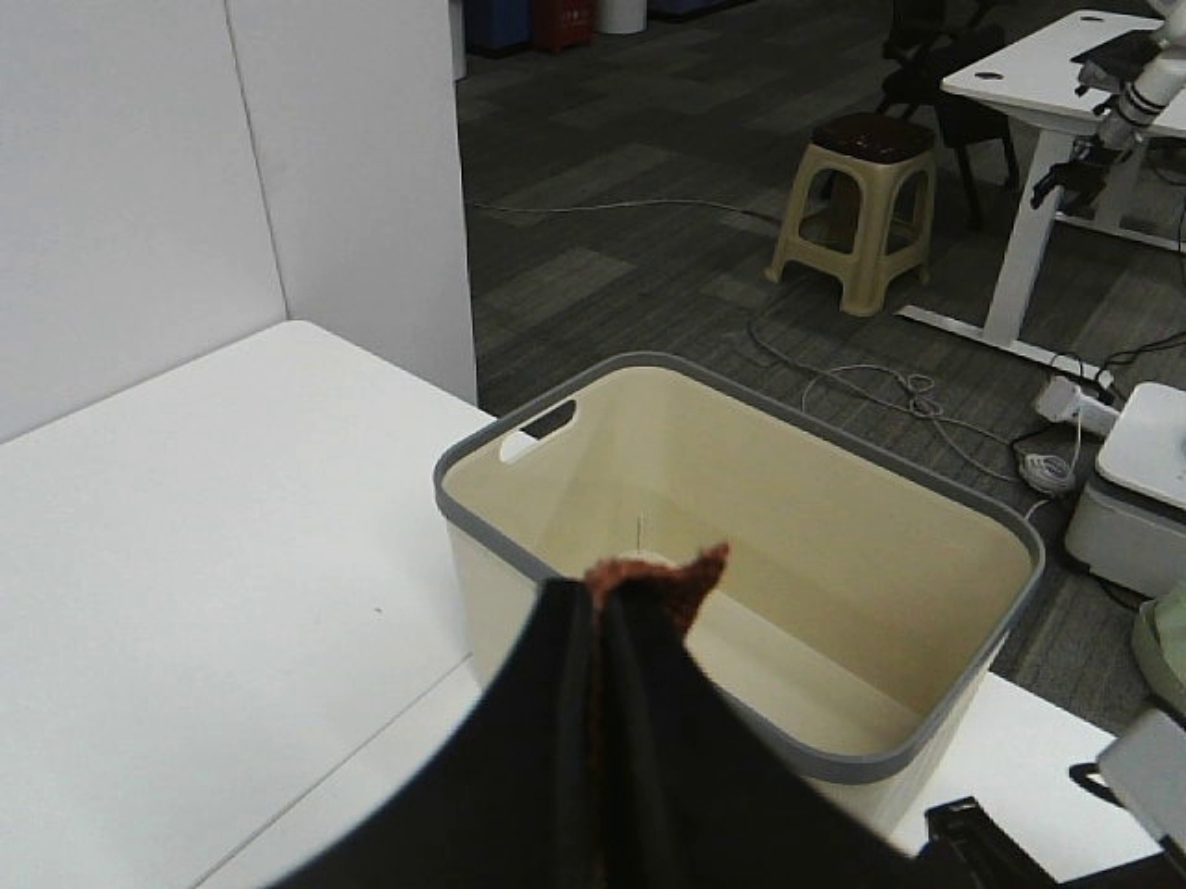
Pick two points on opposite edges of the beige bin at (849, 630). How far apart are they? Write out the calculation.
Real size: about 36.8 cm
Opposite edges: (441, 457), (969, 693)
Size in pixels = sqrt((969 - 441)^2 + (693 - 457)^2) = 578 px
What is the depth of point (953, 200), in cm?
352.6
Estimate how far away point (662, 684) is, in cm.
8.9
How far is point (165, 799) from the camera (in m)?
0.659
